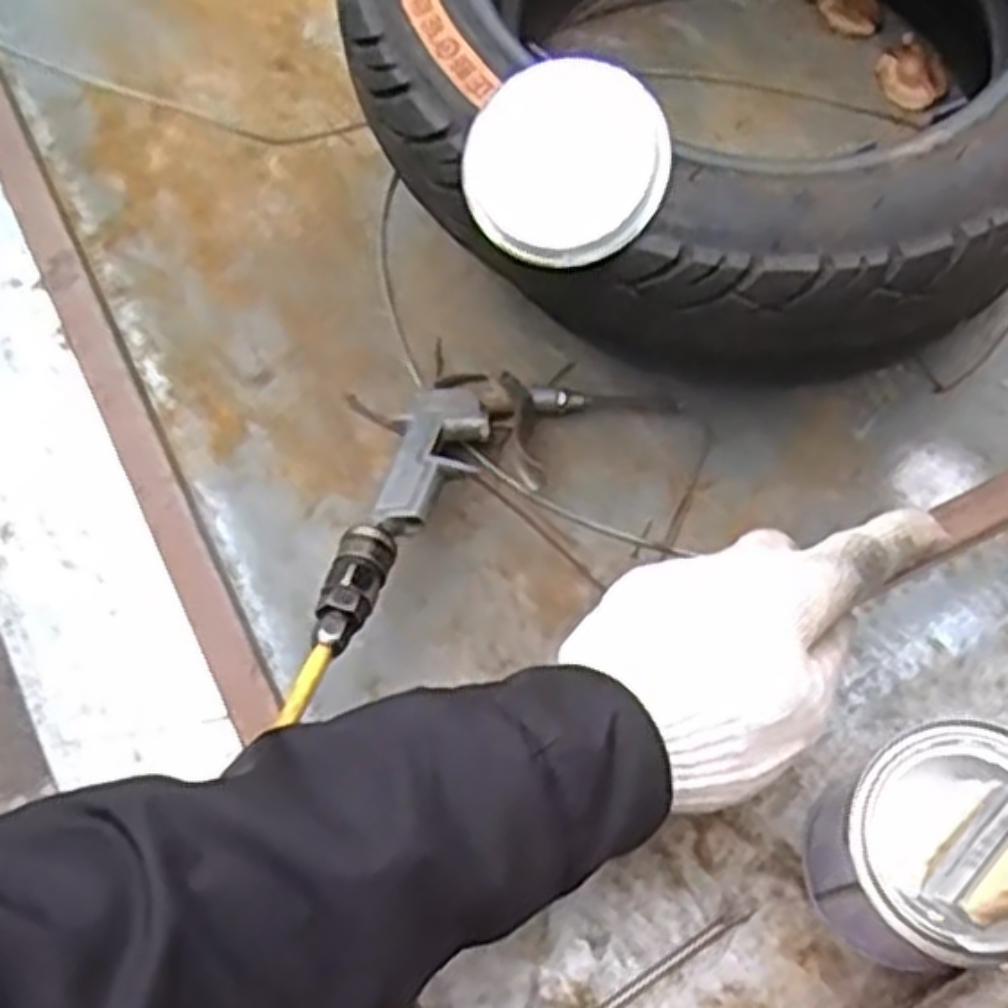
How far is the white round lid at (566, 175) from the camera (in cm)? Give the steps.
Edge pixels: (566, 57), (566, 269)
Real size ≈ 8.2 cm
Size in pixels = 269 − 57 = 212 px
Focal length ≈ 1140 px
Distance = focal length × real size ÷ size in pixels = 1140 × 8.2 ÷ 212 = 44.1 cm
